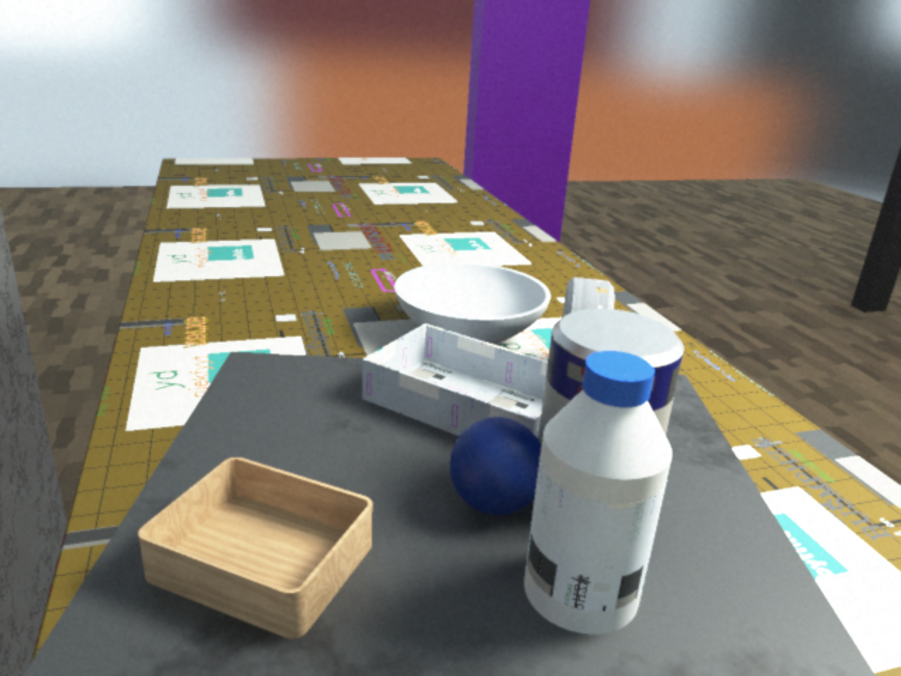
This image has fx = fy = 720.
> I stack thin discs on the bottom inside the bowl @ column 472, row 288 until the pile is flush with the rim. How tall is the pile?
~3.7 centimetres
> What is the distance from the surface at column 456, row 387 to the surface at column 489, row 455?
~16.7 centimetres
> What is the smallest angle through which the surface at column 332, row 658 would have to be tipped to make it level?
~0 degrees
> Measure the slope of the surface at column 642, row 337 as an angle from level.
~0 degrees
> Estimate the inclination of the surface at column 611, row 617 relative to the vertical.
~0 degrees
